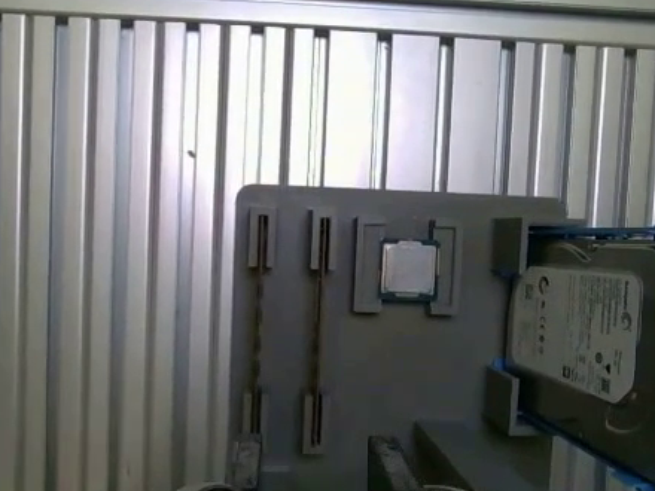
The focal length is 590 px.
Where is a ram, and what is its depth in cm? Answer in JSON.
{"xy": [314, 338], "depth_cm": 36.3}
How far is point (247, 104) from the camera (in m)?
0.36
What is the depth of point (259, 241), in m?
0.35
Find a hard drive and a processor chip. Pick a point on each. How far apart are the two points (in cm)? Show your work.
Hard drive: pixel (608, 354), depth ≈ 26.6 cm
Processor chip: pixel (405, 271), depth ≈ 35.2 cm
Offset in the image plane ≈ 8.3 cm
Depth offset = 35.2 - 26.6 = 8.6 cm
Total distance = sqrt(offset in the image plane^2 + depth offset^2) = sqrt(8.3^2 + 8.6^2) = 12.0 cm
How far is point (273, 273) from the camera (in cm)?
35.9
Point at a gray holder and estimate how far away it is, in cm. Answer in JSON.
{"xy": [392, 398], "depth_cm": 36.7}
